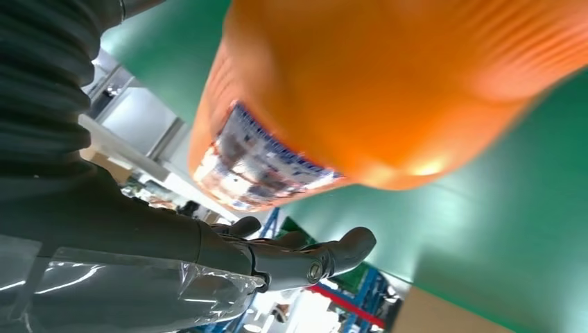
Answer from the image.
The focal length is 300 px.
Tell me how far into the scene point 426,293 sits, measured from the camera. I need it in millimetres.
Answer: about 575 millimetres
